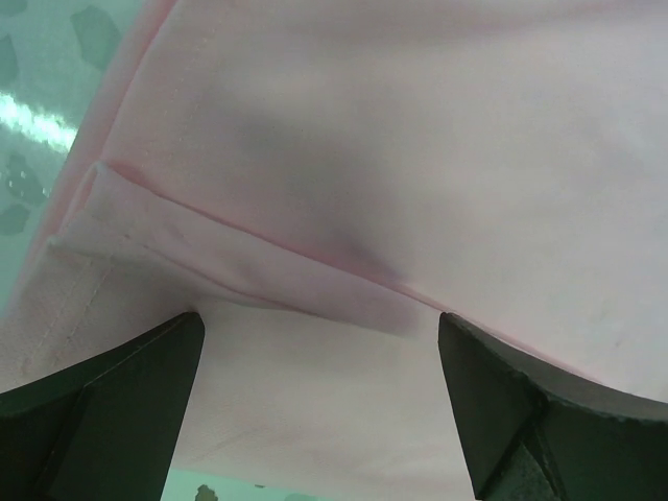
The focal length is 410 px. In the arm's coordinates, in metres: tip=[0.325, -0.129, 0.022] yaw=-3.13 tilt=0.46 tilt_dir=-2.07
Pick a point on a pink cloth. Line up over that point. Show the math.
Pink cloth: pixel (344, 209)
Going straight down, the gripper lands at: (311, 301)
Offset right in the picture ≈ 0.013 m
Offset up in the picture ≈ 0.038 m
Picture right, in the arm's axes = (cos(yaw), sin(yaw)) = (cos(-3.13), sin(-3.13)) = (-1.000, -0.012)
Picture up, in the arm's axes = (-sin(yaw), cos(yaw)) = (0.012, -1.000)
Move = offset right × picture right + offset up × picture up = 0.013 × (-1.000, -0.012) + 0.038 × (0.012, -1.000) = (-0.013, -0.038) m
New position = tip + move = (0.325, -0.129) + (-0.013, -0.038) = (0.312, -0.167) m
Length of the move = √((-0.013)² + (-0.038)²) = 0.040 m
Lined up before moving (within 0.02 m)? 0.040 ≥ 0.02, so no
